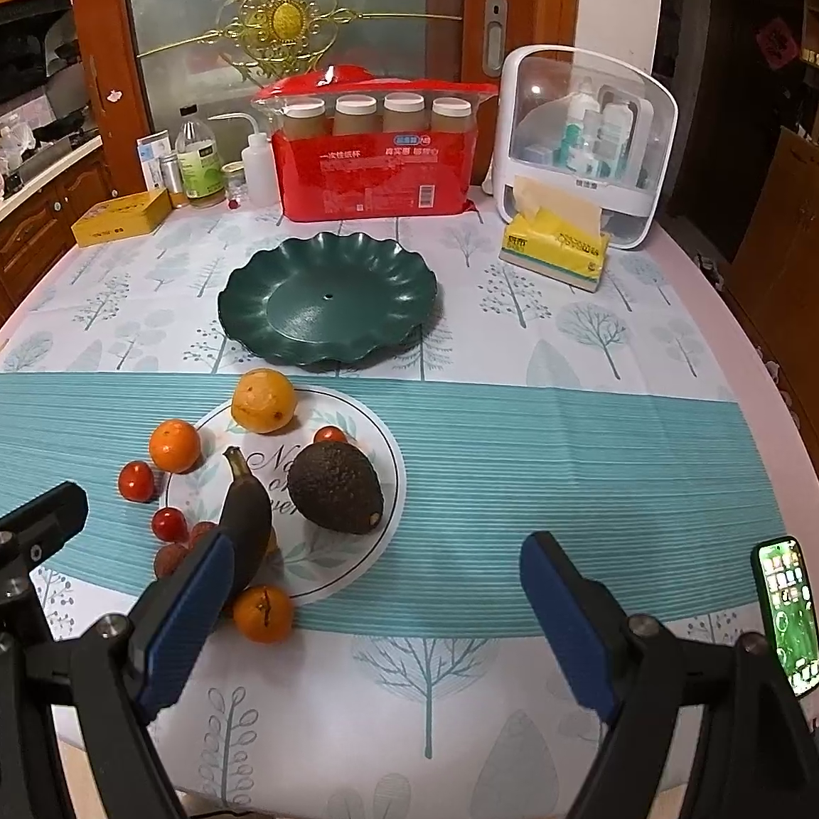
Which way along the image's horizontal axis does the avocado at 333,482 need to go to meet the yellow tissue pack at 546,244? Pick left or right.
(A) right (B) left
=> A
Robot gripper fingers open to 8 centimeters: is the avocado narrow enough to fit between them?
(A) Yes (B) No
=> A
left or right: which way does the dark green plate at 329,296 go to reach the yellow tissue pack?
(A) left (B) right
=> B
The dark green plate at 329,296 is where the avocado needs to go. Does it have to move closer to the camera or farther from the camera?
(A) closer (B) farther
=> B
